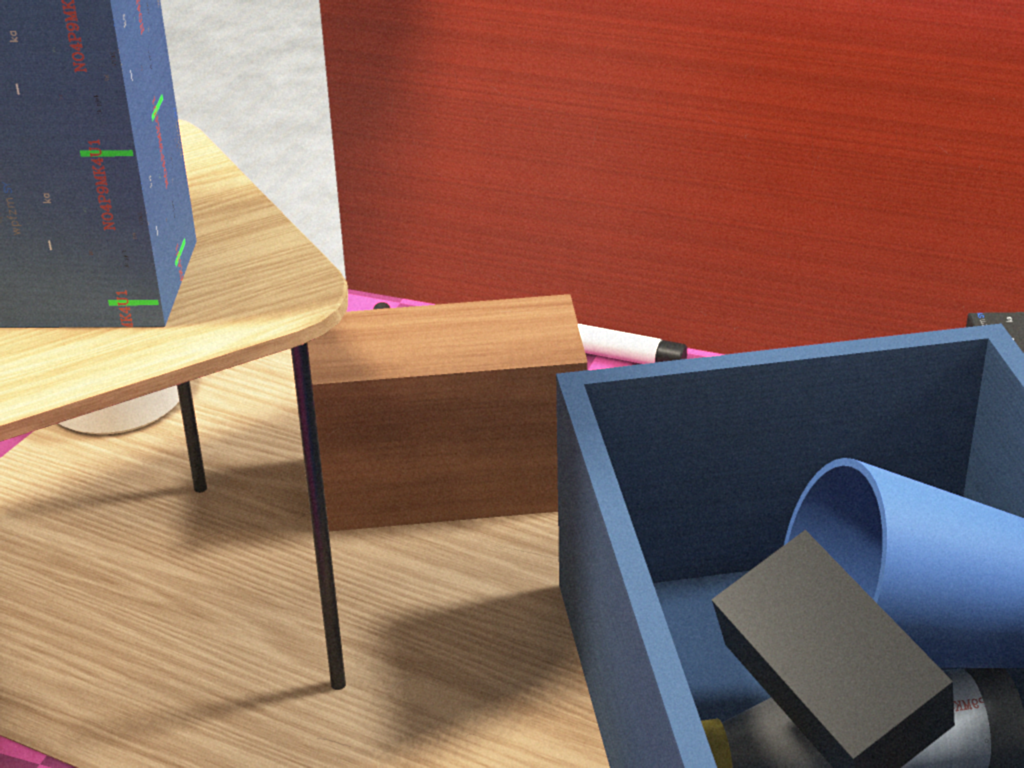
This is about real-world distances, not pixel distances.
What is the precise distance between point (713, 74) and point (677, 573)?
0.486 m

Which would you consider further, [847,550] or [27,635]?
[27,635]

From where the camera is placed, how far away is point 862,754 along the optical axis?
0.565 meters

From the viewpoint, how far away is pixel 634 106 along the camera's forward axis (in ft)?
3.949

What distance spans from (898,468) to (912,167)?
432 millimetres

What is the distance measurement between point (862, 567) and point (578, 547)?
118 mm

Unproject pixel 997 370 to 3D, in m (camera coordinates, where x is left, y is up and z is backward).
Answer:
(-0.210, 0.006, -0.737)

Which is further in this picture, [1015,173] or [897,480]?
[1015,173]

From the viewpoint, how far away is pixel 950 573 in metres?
0.634

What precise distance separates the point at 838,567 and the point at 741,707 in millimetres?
144

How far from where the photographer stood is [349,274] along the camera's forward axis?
4.517 ft

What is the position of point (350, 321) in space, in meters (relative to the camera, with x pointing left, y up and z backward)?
(0.079, 0.030, -0.829)

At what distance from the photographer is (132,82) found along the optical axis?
0.574 meters

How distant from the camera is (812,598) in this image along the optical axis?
0.598 m

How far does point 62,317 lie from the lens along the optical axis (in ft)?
2.026

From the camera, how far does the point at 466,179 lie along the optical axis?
1.287 meters

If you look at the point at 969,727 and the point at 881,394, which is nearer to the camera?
the point at 969,727
